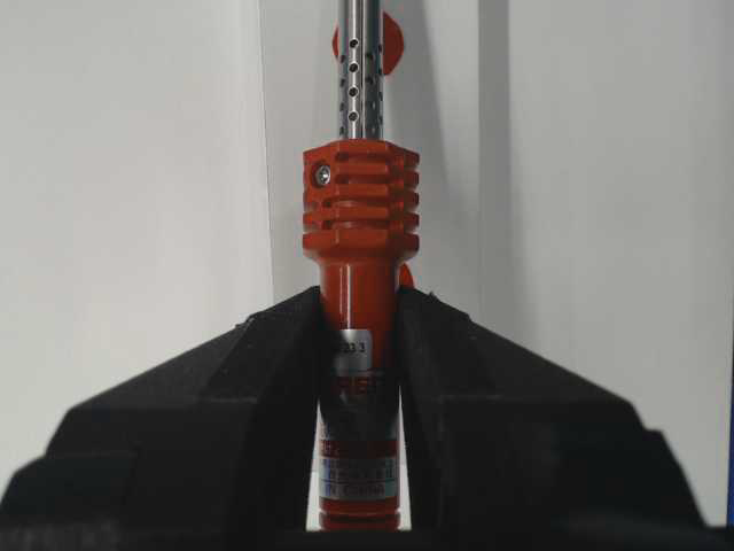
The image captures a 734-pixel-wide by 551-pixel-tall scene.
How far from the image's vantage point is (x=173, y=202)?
20.7cm

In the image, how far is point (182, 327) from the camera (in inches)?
8.37

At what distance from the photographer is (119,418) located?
7.5 centimetres

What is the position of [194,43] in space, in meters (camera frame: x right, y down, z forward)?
(-0.045, -0.065, 0.200)

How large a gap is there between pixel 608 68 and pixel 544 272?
6.3 centimetres

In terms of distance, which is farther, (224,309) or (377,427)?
(224,309)

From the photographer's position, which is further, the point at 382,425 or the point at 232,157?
the point at 232,157

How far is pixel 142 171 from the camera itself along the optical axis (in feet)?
0.676

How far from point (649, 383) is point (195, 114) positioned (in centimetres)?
15.8

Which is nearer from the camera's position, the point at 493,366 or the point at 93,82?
the point at 493,366

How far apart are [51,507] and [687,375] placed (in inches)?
8.31

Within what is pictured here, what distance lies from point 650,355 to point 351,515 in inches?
5.11

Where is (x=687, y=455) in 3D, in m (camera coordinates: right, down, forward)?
(0.103, 0.053, 0.235)

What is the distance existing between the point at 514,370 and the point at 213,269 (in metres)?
0.132

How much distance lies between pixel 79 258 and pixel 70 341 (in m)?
0.024

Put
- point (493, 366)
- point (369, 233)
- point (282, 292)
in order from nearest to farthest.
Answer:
1. point (493, 366)
2. point (369, 233)
3. point (282, 292)

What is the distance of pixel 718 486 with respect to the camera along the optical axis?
23.7 centimetres

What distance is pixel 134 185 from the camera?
0.677 feet

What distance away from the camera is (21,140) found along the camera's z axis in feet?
0.663

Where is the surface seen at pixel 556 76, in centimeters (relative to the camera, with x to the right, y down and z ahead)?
(5.8, -6.2, 22.0)

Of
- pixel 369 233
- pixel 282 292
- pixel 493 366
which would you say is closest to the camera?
pixel 493 366

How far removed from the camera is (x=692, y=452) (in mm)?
235

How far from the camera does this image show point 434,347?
0.105 metres
